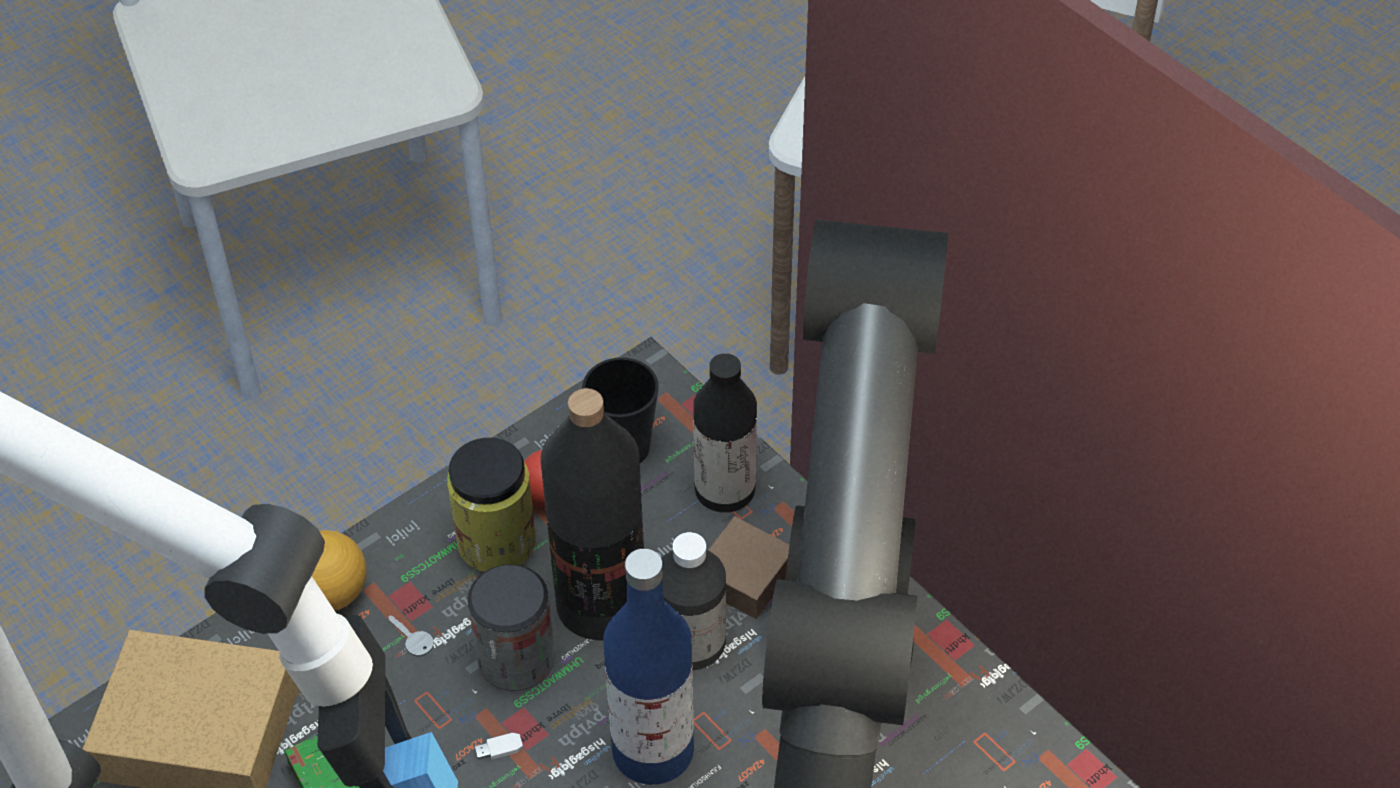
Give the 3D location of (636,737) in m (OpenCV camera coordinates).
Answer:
(-0.056, 0.304, 1.920)

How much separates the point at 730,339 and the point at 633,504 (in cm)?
137.0

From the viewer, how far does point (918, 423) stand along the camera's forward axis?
242.5 centimetres

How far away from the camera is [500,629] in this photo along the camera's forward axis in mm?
1963

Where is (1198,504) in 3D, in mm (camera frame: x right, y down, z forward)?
(476, 105, 2070)

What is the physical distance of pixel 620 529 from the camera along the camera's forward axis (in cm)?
195.2

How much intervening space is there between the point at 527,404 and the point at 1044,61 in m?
1.467

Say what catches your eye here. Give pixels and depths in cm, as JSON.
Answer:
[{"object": "bottle", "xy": [725, 438], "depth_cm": 208.0}, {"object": "USB stick", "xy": [500, 746], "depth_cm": 200.1}]

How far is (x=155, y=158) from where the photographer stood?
3554 mm

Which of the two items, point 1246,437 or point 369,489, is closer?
point 1246,437

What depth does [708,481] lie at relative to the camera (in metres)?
2.141

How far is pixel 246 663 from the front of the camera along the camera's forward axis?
200.2 centimetres

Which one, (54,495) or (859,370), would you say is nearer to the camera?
(54,495)

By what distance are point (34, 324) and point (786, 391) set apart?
1159 millimetres

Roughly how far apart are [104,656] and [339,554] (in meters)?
1.027

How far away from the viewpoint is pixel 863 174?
2241 mm

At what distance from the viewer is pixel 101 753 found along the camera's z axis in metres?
1.944

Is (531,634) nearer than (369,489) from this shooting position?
Yes
